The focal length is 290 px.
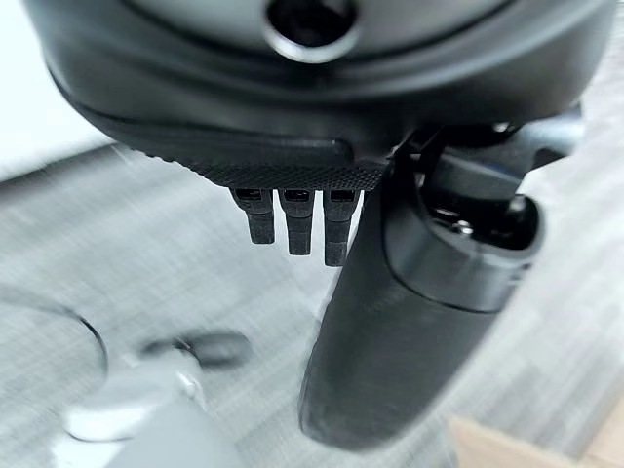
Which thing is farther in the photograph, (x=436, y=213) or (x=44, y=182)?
(x=44, y=182)

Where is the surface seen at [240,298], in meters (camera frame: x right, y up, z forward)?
(-0.179, -0.110, 0.613)

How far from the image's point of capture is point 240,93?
47mm

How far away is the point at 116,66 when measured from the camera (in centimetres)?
4.5

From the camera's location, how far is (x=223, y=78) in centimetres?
4.5

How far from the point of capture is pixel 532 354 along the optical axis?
2.513ft

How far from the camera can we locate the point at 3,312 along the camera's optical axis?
47.0 cm

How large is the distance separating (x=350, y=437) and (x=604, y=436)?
1.041 meters

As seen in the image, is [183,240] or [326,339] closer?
[326,339]

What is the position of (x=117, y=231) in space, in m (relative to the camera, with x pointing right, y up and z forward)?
(-0.387, 0.026, 0.549)

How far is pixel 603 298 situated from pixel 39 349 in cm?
138.2

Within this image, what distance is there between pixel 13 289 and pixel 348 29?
27.02 inches

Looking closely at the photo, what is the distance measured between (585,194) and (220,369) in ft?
3.773

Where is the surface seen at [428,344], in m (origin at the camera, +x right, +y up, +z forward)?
(0.023, -0.022, 0.067)

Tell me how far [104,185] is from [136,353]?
314mm

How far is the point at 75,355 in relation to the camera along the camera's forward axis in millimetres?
499

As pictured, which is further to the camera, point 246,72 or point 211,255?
point 211,255

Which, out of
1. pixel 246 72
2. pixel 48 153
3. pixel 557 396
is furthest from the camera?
pixel 557 396

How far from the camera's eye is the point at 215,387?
0.570m

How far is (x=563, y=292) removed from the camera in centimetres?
83.5

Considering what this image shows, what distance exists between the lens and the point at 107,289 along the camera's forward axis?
530 millimetres

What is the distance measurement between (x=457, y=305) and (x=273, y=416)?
2.147 feet

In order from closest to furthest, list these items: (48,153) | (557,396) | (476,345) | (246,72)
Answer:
(246,72) < (476,345) < (48,153) < (557,396)
